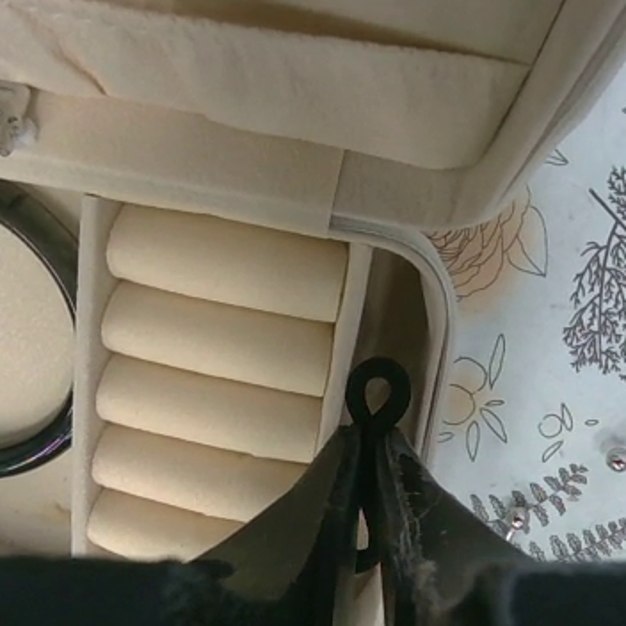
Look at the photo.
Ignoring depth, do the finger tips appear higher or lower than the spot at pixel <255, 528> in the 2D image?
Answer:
Higher.
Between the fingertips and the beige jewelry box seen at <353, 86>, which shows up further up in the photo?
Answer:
The beige jewelry box seen at <353, 86>.
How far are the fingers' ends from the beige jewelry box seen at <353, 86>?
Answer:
7.5 cm.
